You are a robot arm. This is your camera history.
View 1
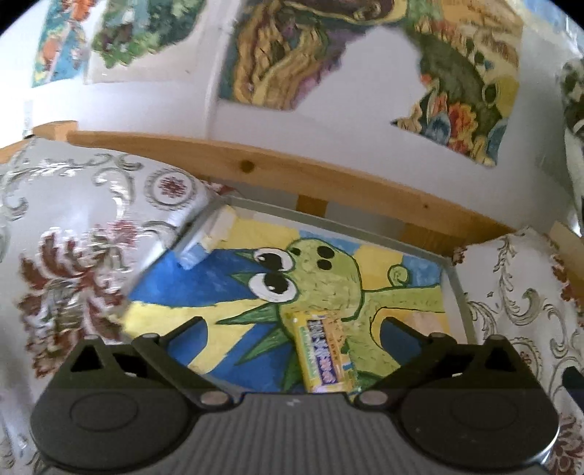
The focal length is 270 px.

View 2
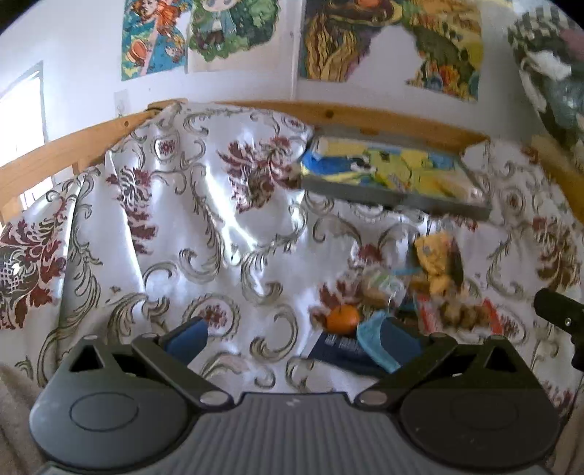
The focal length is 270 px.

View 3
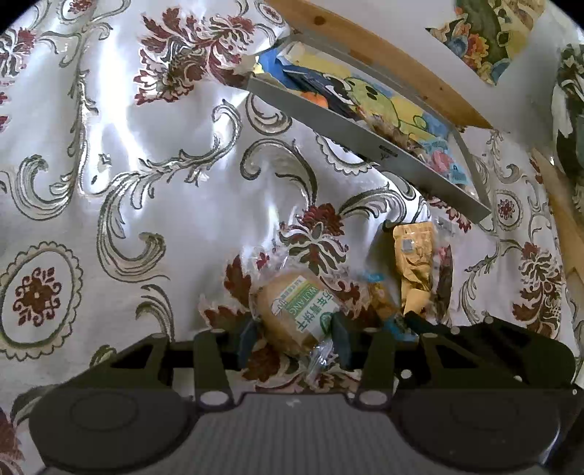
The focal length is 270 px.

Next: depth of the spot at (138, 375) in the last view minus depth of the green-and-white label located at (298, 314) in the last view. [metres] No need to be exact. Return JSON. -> {"value_m": -0.08}
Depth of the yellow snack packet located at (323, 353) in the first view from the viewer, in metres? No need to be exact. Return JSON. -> {"value_m": 0.24}
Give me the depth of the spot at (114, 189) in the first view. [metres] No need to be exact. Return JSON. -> {"value_m": 0.26}
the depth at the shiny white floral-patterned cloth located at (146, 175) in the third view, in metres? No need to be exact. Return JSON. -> {"value_m": 0.19}
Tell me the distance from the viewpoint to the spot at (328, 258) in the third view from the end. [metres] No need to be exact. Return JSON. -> {"value_m": 0.36}
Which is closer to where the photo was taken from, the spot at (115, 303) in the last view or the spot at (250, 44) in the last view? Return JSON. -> {"value": "spot at (115, 303) in the last view"}
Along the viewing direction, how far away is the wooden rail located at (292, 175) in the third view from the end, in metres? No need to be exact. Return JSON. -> {"value_m": 0.39}
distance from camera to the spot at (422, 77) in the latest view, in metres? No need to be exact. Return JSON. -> {"value_m": 0.43}
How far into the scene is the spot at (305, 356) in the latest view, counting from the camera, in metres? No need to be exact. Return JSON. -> {"value_m": 0.15}
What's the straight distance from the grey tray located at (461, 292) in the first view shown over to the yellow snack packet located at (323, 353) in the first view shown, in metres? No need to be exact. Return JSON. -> {"value_m": 0.22}
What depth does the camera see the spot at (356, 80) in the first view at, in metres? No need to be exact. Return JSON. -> {"value_m": 0.37}
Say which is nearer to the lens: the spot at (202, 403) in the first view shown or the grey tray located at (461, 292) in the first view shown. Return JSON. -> {"value": "spot at (202, 403) in the first view shown"}
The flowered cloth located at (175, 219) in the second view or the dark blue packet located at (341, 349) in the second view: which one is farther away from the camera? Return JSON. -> {"value": "flowered cloth"}
